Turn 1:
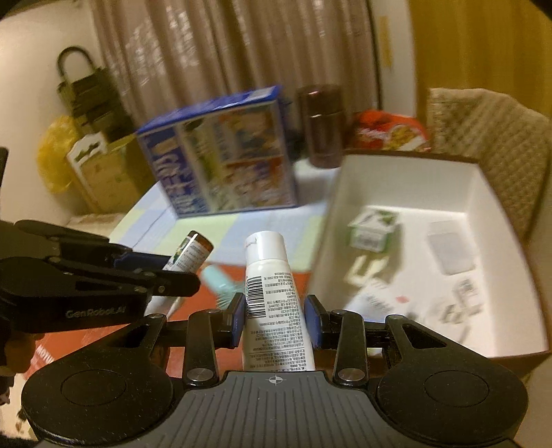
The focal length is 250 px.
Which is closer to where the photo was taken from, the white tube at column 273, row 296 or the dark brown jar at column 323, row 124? the white tube
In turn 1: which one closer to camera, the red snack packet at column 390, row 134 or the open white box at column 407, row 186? the open white box
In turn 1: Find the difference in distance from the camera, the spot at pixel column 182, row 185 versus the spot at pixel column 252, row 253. 0.345 meters
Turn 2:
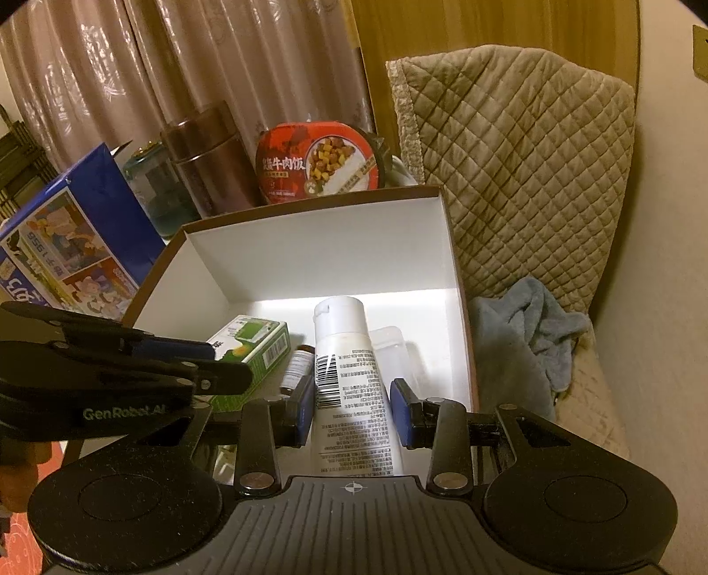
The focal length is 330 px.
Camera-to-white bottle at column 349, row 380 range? 0.133 meters
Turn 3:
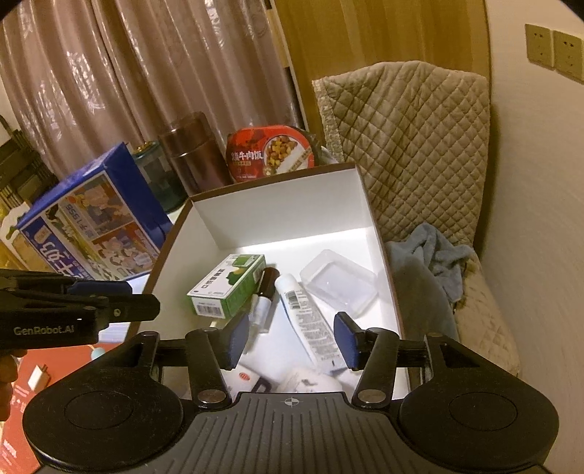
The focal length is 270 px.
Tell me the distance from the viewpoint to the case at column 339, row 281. 0.353 meters
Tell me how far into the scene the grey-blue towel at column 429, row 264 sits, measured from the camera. 0.569 meters
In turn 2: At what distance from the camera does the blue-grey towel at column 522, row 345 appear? 0.434 meters
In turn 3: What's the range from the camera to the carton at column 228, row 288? 0.305 meters
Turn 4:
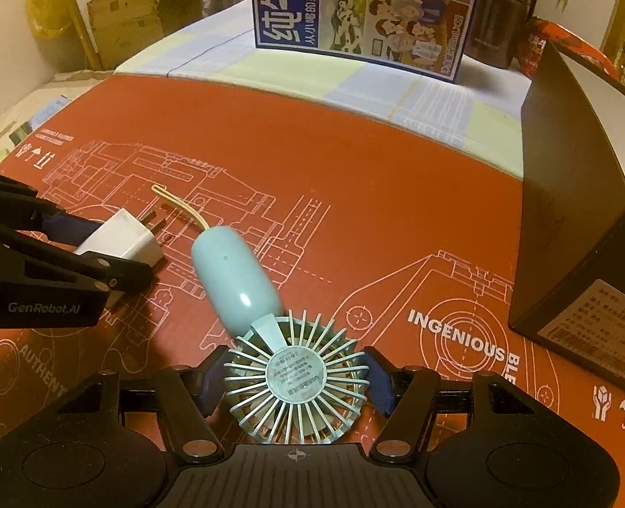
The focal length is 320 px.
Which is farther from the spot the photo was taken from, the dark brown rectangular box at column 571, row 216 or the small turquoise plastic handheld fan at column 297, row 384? the dark brown rectangular box
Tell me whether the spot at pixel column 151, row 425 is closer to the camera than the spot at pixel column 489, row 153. yes
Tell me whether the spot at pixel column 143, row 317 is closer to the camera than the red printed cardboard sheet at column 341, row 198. yes
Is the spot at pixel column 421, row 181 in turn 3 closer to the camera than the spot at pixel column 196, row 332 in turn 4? no
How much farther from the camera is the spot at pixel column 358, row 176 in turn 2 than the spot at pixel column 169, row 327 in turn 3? 0.100 meters
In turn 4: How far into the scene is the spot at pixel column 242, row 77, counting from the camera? 0.345 meters
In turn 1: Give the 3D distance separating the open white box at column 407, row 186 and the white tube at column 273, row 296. 0.380 meters
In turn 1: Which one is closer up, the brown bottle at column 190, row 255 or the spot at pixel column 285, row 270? the spot at pixel column 285, row 270
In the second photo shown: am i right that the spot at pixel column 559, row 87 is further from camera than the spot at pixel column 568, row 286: no
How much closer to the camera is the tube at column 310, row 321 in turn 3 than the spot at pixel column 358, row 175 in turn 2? 0.079 meters
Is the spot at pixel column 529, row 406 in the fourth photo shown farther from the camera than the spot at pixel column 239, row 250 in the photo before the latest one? no
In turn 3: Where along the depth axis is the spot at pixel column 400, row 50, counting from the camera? 0.434 meters
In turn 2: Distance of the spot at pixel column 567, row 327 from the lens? 0.488 meters
